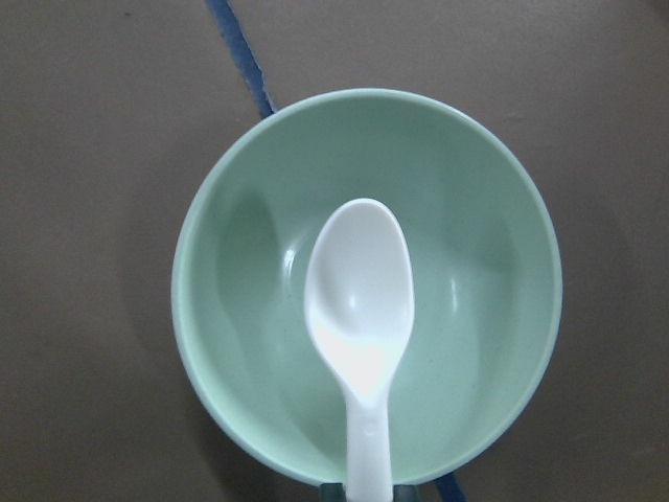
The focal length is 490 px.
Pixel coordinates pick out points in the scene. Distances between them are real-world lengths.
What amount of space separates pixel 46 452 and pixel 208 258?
0.364ft

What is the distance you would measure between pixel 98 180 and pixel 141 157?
0.066ft

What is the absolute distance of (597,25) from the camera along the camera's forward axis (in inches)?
9.45

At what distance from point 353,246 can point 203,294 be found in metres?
0.06

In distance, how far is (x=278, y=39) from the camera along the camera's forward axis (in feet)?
0.72

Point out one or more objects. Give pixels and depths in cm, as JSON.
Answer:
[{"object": "white spoon", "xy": [361, 303], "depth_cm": 17.5}]

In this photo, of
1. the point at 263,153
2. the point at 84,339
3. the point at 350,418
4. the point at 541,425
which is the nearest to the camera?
the point at 350,418

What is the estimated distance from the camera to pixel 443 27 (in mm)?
229

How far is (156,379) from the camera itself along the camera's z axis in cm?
20.6

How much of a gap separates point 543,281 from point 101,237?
17.9 centimetres

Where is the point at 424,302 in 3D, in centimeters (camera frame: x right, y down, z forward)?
(4.0, 2.2, 21.5)

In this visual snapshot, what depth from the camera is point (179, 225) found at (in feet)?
0.69

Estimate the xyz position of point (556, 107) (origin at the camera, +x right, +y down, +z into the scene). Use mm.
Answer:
(107, -71, 235)

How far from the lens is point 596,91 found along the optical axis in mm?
239

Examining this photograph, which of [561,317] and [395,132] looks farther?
[561,317]

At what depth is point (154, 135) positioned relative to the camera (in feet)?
0.69

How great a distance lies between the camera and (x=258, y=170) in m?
0.18
